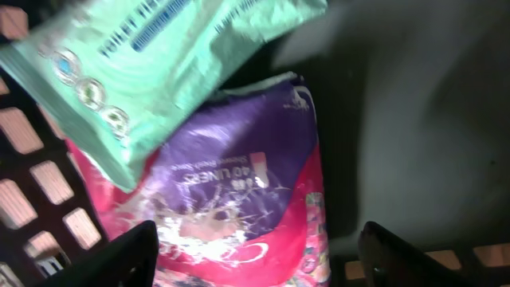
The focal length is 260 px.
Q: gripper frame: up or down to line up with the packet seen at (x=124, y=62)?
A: up
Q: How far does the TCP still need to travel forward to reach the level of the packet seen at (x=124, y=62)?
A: 30 millimetres
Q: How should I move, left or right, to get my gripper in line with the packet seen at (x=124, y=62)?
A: left
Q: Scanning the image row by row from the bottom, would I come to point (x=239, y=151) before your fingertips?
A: no
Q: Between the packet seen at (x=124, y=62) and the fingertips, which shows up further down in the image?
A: the fingertips
